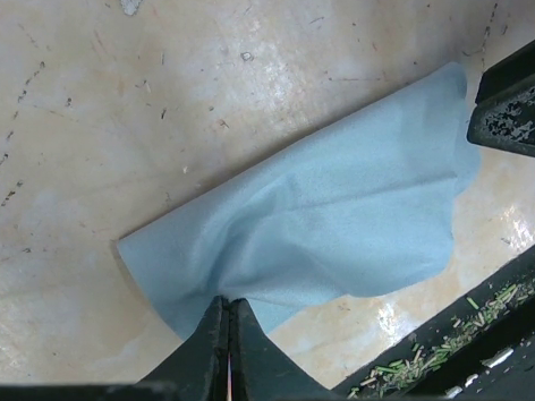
- How big is the light blue cloth along its longest side in inches? No need to be exact.
- Around 6 inches
- Along the viewing direction, how far away is the light blue cloth in inches? No need to be exact.
- Around 6 inches
